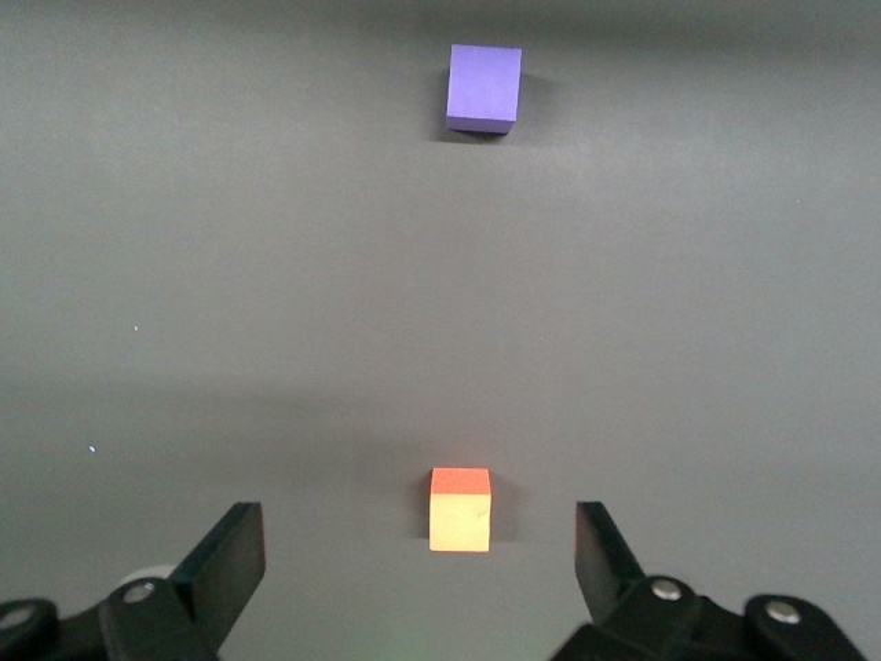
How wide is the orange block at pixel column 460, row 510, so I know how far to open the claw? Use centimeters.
6.2 cm

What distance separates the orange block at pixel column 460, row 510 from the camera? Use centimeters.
53.0 cm

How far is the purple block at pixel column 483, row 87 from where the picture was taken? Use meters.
0.464 m

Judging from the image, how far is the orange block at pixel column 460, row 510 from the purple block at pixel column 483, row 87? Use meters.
0.397 m

